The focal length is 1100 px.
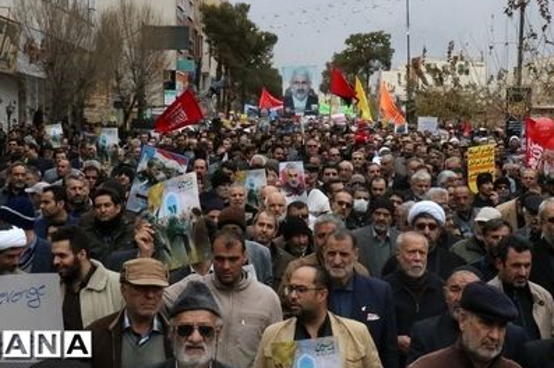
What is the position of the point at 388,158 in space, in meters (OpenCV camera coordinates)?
(1.71, -0.40, 16.78)

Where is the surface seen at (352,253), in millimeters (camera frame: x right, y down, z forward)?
(472, 432, 6860)

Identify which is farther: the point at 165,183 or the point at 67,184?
the point at 67,184

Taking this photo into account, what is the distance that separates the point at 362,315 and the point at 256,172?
5.45 meters

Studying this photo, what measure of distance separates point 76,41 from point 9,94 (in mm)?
6936

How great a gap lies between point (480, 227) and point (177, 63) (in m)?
66.9

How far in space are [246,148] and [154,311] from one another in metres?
16.1

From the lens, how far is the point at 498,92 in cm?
4114

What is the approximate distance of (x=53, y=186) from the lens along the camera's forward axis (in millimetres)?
10279

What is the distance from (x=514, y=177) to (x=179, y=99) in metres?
5.78

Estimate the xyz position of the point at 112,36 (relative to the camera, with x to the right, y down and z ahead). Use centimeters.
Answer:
(-629, -563, 4225)

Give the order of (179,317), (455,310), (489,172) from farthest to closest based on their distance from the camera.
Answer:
(489,172) > (455,310) > (179,317)

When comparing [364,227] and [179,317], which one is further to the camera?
[364,227]

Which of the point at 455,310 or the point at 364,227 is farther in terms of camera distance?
the point at 364,227

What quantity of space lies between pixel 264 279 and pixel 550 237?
2.13 meters

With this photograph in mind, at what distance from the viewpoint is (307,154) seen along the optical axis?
21.4 metres

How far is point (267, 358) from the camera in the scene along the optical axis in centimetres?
553

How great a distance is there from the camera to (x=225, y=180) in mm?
12394

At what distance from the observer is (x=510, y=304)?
4975 mm

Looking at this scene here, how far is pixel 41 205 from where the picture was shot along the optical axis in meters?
10.2

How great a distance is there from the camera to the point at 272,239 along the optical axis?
9027 mm

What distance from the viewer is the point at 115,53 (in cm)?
4255

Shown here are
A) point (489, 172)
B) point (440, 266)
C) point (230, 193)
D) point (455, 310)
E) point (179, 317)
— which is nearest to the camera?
point (179, 317)
